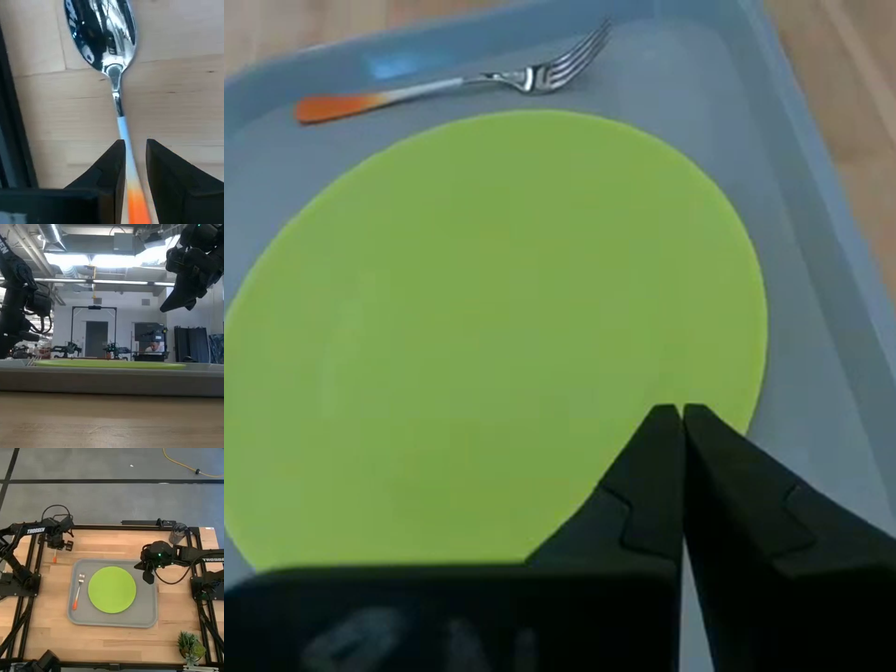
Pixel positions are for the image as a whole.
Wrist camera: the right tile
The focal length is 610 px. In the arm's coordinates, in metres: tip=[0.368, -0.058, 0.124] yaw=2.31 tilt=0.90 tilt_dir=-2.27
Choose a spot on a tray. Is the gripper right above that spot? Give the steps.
Tray: pixel (835, 223)
Where the gripper would land: (711, 564)
Error right in the image ≈ 0.062 m
Error up in the image ≈ 0.137 m
Image right, in the arm's axes = (cos(yaw), sin(yaw)) = (cos(2.31), sin(2.31)) = (-0.674, 0.739)
Image up, in the arm's axes = (-sin(yaw), cos(yaw)) = (-0.739, -0.674)
Move = error right · image right + error up · image up = 0.062 · (-0.674, 0.739) + 0.137 · (-0.739, -0.674) = (-0.143, -0.047) m
Target = tip + move = (0.368, -0.058) + (-0.143, -0.047) = (0.225, -0.105) m
Length of the move = √((-0.143)² + (-0.047)²) = 0.151 m
Lined up (within 0.02 m)? 0.151 ≥ 0.02, so no
